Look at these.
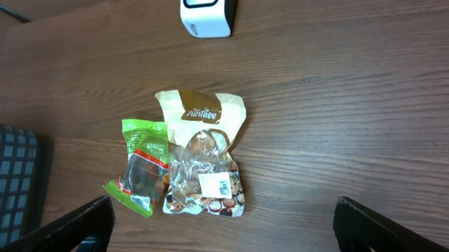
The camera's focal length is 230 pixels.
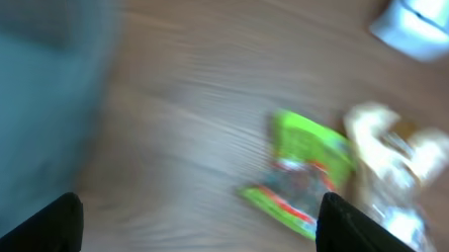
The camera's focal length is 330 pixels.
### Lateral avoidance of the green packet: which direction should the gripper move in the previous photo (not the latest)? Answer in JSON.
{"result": "right"}

